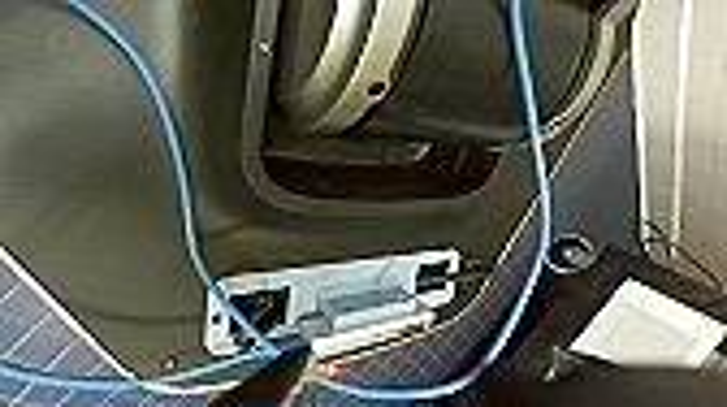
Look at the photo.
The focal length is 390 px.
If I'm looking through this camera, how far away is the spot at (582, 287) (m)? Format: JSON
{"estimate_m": 1.013}

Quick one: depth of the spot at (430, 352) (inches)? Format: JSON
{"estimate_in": 41.1}

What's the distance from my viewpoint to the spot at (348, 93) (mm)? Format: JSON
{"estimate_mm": 157}

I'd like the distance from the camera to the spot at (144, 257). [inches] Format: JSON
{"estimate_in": 7.9}

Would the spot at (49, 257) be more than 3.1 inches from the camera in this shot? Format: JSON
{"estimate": true}

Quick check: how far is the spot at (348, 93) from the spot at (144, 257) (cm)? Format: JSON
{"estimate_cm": 13.6}

